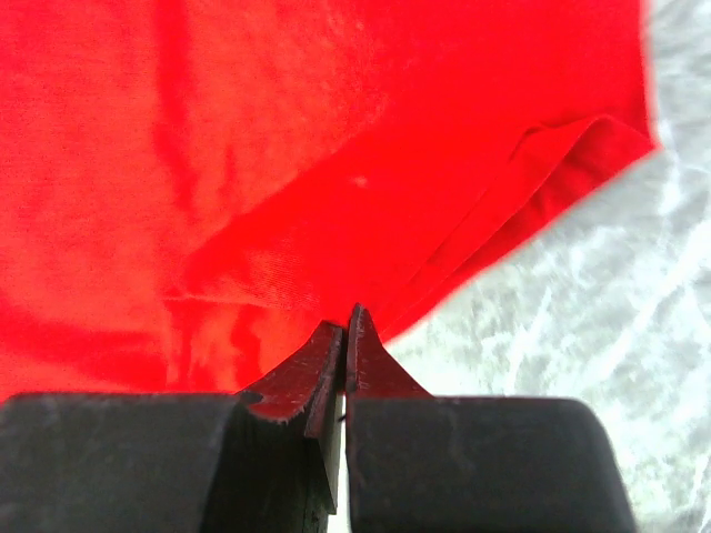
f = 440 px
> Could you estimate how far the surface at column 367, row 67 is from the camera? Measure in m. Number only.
0.156
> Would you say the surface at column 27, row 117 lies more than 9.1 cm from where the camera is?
Yes.
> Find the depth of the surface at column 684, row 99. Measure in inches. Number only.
6.4
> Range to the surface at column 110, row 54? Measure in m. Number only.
0.153
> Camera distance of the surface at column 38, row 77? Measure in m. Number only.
0.155
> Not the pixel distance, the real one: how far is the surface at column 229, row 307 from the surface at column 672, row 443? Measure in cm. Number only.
23.8
